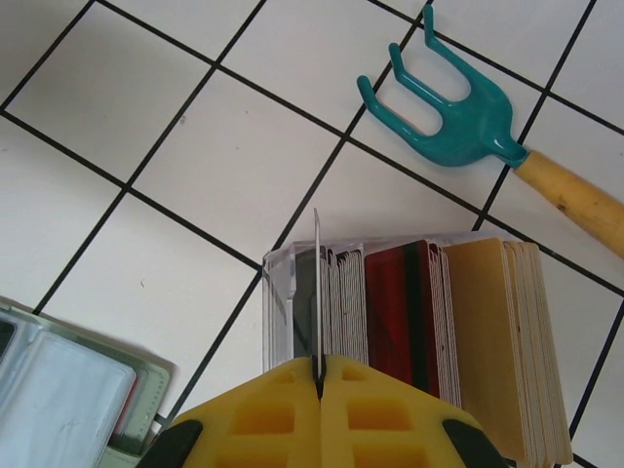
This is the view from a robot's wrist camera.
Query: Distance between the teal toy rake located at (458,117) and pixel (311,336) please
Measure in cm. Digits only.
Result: 17.0
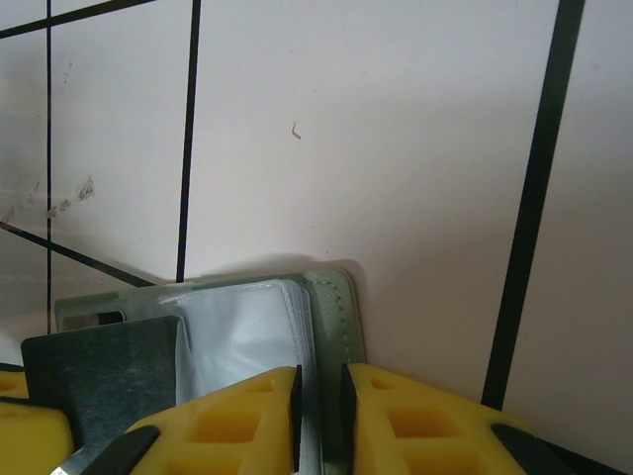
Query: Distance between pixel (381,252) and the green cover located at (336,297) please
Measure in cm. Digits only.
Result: 1.6
